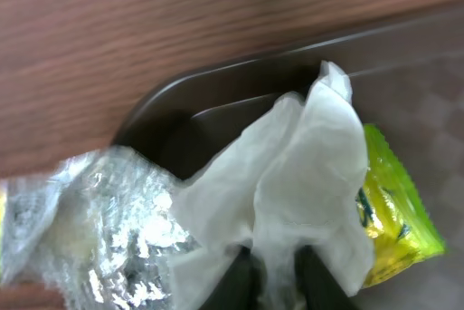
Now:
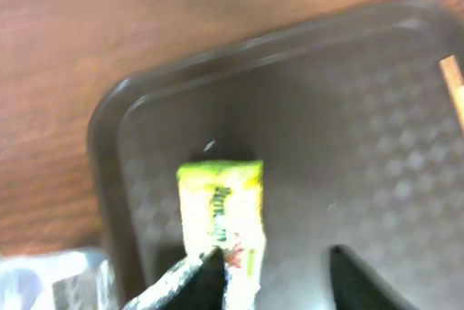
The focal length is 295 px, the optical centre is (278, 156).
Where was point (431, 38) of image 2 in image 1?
out of view
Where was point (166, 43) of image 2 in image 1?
[247, 18]
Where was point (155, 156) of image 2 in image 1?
hidden
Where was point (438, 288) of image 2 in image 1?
out of view
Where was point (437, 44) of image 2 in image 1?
out of view
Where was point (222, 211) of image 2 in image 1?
out of view
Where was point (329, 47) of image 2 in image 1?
out of view
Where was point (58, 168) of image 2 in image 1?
hidden
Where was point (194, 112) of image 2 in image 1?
hidden
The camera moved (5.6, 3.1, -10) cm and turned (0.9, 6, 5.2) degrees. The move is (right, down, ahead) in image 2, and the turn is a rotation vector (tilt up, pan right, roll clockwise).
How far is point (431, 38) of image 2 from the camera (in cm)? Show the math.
In image 1: out of view, so can't triangulate
Estimated depth ~ 23.8 cm
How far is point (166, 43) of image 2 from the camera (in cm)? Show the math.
In image 1: (247, 18)
Lens distortion: small
Corrected for the turn = (247, 18) rotated by (-0.9, -6, -5.2) degrees = (203, 26)
Parallax in x = 203 - 166 = 37 px
Pixels from centre = 203 - 278 = -75 px
Depth = (focal length * move right - pixels from centre * move ahead) / parallax = (295 * 5.6 - (-75) * (-10)) / 37 = (1652 - 750) / 37 = 902 / 37 = 24.4 cm
